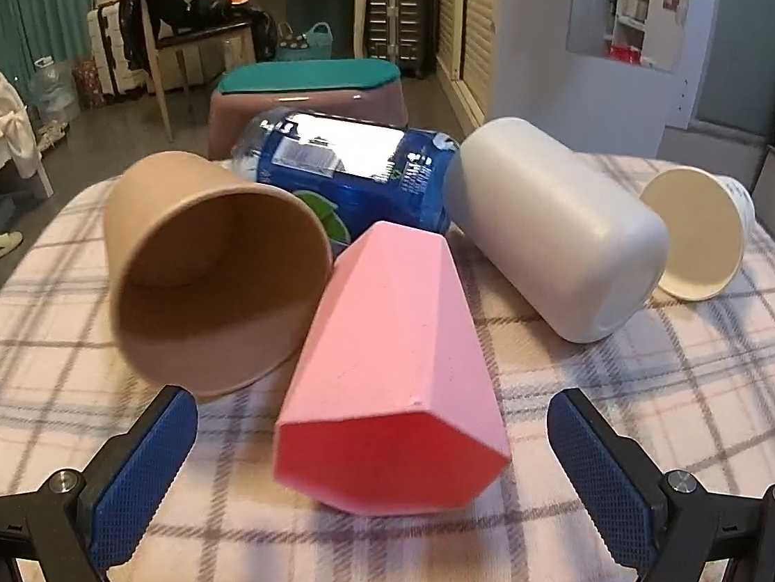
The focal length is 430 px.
Depth reading at the pink hexagonal cup @ [389, 422]?
approx. 9.2 cm
Depth reading at the teal cushion @ [304, 73]?
approx. 66.6 cm
Depth reading at the brown paper cup @ [219, 262]?
approx. 22.2 cm
How wide is the pink hexagonal cup @ [389, 422] from the gripper's point of view?
approx. 5.6 cm
